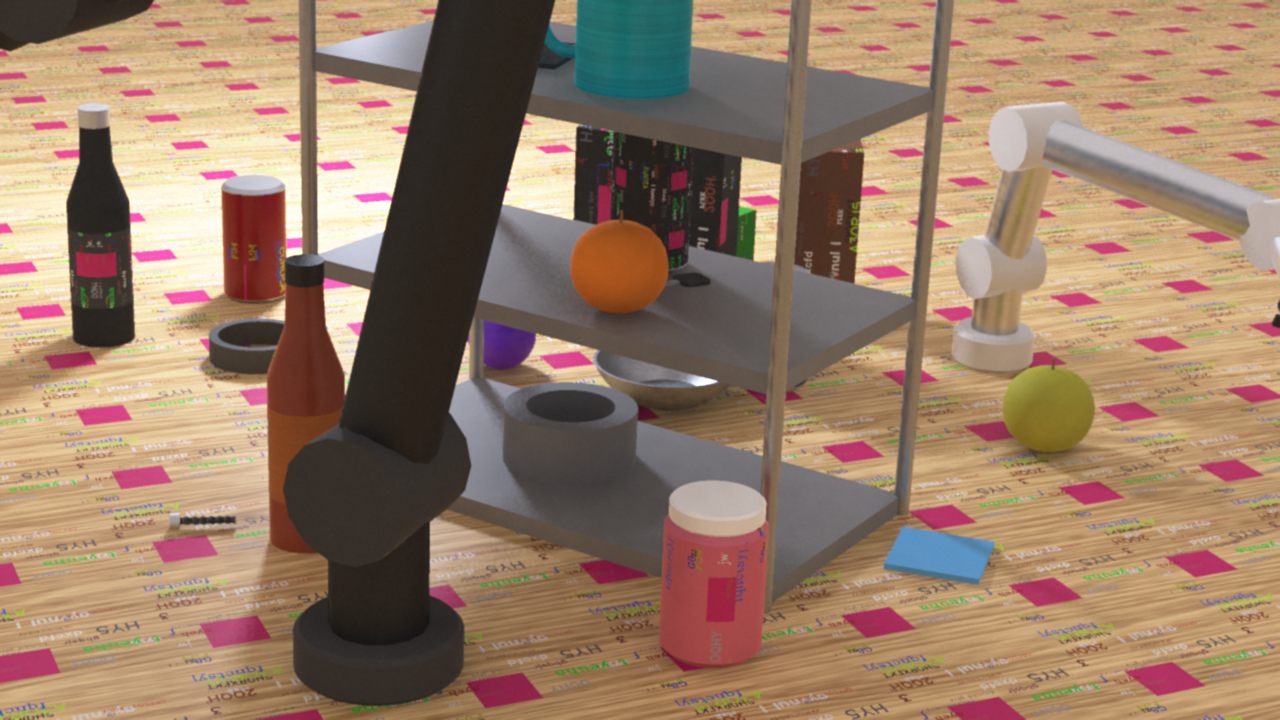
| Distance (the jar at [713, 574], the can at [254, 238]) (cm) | 88 |
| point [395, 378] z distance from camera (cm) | 145 |
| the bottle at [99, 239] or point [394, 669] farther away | bottle at [99, 239] |
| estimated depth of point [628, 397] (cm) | 190 |
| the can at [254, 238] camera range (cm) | 227 |
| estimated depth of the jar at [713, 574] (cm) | 155 |
